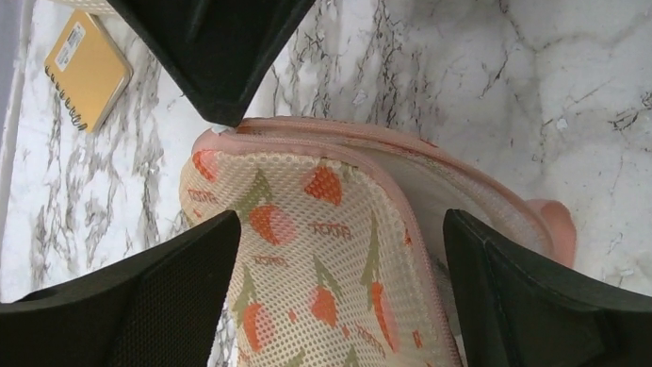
Q: Sideways bump of the yellow notebook with the gripper: trailing edge is left or right, camera view?
A: right
Q: If one sentence says the yellow notebook is not left of centre and another says the yellow notebook is not right of centre, which sentence is wrong, the second or the first?
A: the first
